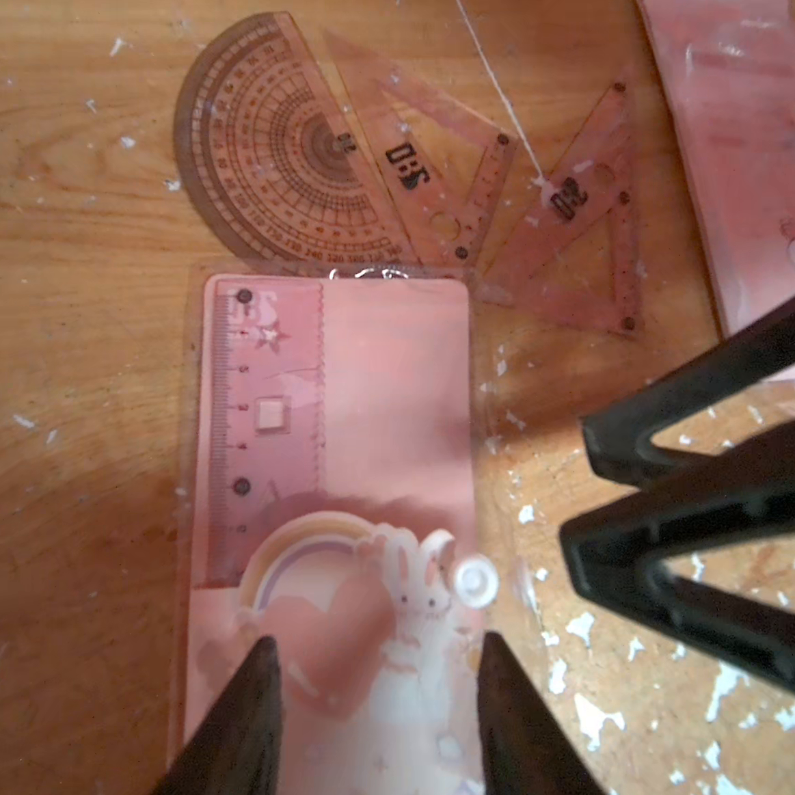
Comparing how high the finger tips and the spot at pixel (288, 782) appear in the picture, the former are higher.
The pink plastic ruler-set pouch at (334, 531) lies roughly 3.1 cm from the fingertips.
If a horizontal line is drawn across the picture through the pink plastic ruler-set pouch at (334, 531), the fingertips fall below it.
